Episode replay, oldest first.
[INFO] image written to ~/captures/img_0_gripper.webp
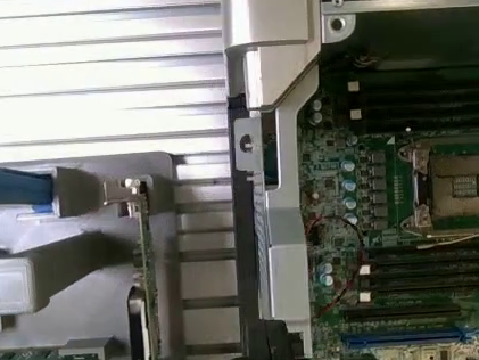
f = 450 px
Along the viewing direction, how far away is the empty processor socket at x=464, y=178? 34.7 cm.
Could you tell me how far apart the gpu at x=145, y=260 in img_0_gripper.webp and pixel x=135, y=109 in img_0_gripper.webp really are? 14.2 cm.
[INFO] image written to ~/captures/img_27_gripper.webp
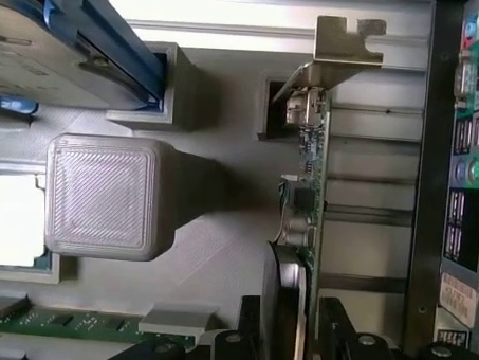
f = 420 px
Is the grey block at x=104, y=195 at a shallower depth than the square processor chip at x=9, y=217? Yep.
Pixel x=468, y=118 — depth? 19.7 cm.
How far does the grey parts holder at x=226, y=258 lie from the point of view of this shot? 23.7 cm.
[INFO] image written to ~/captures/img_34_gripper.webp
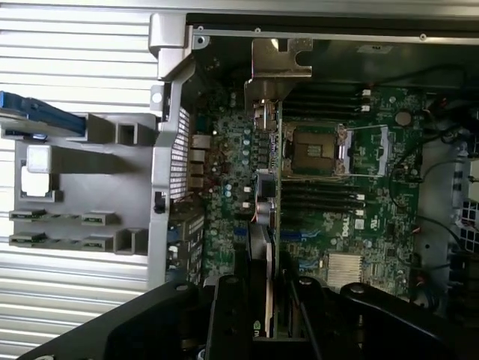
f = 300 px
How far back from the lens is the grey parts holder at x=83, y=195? 44.2 cm.
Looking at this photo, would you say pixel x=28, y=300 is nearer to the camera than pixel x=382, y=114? Nope.
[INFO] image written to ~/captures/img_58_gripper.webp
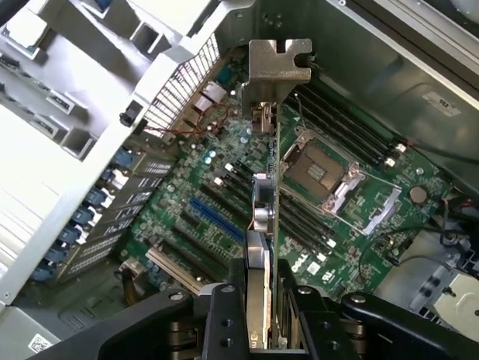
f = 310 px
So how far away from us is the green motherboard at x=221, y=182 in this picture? 35.3 cm.
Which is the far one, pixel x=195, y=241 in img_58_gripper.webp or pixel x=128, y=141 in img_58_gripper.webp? Pixel x=195, y=241 in img_58_gripper.webp.
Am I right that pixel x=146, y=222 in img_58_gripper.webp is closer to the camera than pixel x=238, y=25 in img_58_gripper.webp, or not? Nope.
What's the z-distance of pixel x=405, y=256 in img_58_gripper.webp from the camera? 37.1 cm.
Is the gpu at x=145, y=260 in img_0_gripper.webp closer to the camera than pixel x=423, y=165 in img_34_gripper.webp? Yep.
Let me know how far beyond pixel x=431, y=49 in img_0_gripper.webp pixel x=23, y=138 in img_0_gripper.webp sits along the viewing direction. 6.1 cm.
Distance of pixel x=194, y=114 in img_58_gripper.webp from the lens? 35.7 cm.
